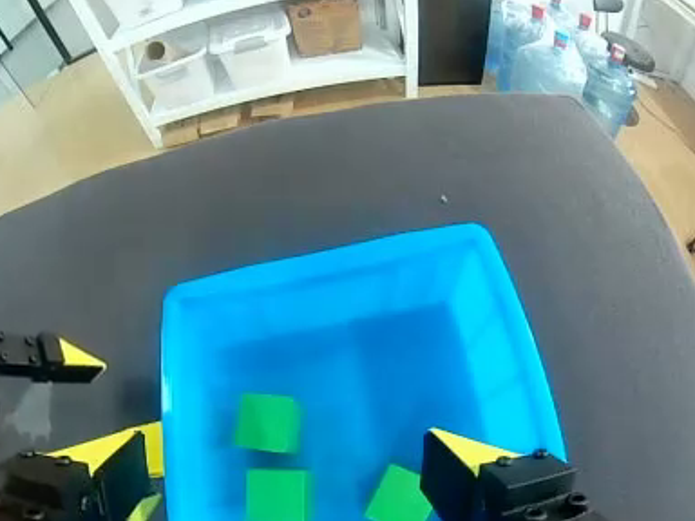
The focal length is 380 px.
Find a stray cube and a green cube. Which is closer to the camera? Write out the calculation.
Stray cube: at (268, 427), depth ≈ 18.9 cm
Green cube: at (400, 505), depth ≈ 15.8 cm
Compare the depths: 15.8 < 18.9
Answer: green cube
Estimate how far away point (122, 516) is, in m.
0.08
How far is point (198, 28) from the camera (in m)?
1.17
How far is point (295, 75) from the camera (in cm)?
129.9
